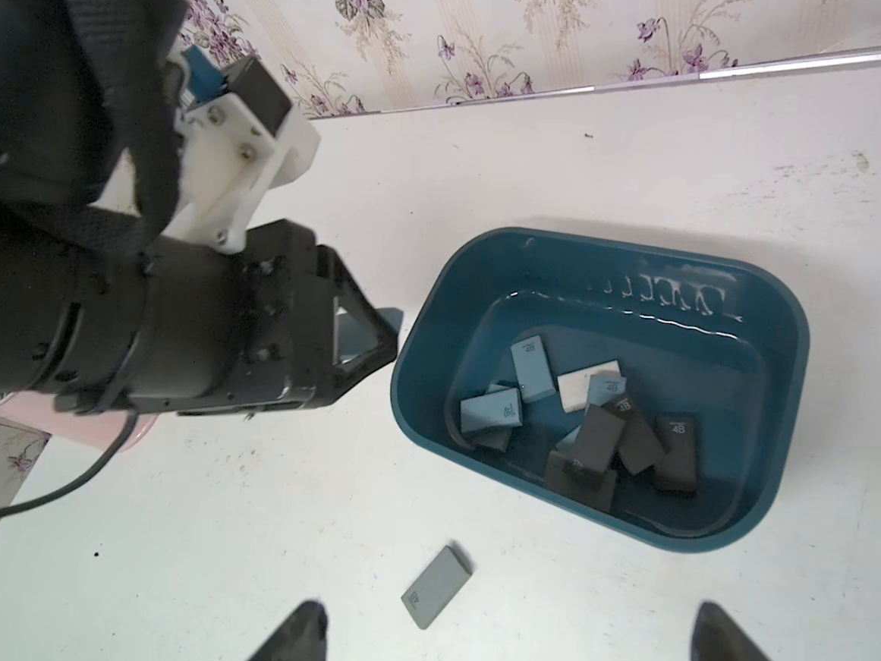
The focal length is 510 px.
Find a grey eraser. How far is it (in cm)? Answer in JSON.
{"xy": [440, 581], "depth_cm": 34.3}
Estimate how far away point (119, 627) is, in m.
0.42
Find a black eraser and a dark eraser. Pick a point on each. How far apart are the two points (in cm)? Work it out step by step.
Black eraser: at (602, 426), depth: about 31.9 cm
Dark eraser: at (642, 451), depth: about 31.9 cm
Gap across the image: about 2.9 cm
Depth gap = 31.9 - 31.9 = 0.0 cm
Total distance = sqrt(gap across the image^2 + depth gap^2) = sqrt(2.9^2 + 0.0^2) = 2.9 cm
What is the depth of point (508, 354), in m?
0.41
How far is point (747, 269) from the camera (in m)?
0.30
